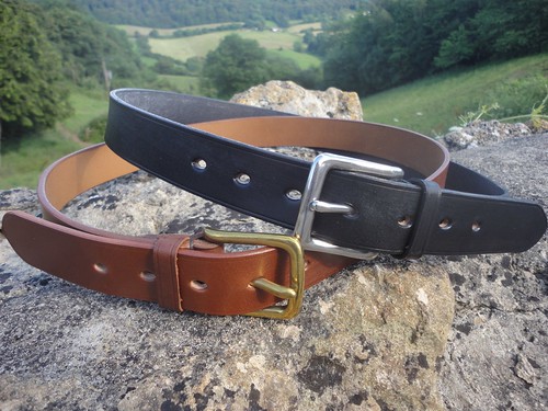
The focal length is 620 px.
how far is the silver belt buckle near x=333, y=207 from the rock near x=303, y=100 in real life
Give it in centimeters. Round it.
37 cm
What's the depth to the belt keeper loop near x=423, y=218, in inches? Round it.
Somewhere near 14 in.
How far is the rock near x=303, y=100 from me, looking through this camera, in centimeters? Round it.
69 cm, roughly.
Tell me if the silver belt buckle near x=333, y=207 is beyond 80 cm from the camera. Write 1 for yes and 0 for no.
0
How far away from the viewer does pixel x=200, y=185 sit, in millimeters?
I'd estimate 382 mm.
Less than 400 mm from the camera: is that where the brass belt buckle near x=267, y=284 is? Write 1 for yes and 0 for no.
1
